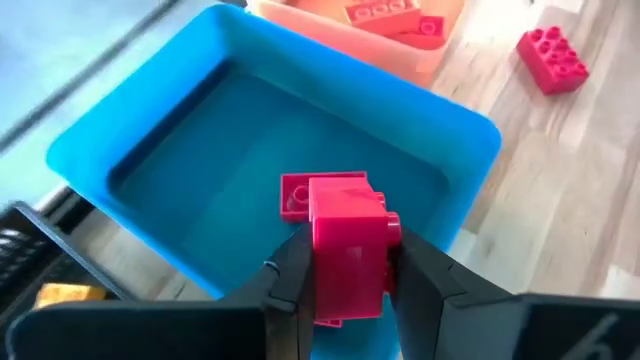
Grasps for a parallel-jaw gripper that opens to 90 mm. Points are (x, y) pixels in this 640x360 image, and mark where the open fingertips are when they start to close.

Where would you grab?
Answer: [[513, 39], [557, 98]]

